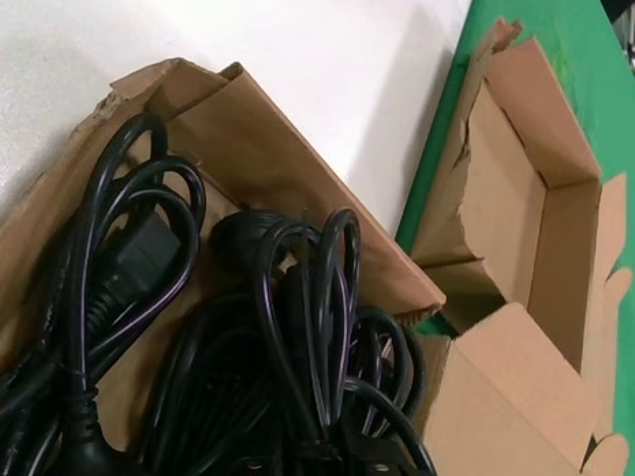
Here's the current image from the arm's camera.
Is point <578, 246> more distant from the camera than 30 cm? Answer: Yes
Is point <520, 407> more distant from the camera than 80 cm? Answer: No
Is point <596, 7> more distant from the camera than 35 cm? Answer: Yes
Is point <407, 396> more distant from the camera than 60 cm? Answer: No
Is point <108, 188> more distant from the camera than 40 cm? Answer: No
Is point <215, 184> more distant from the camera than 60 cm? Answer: No
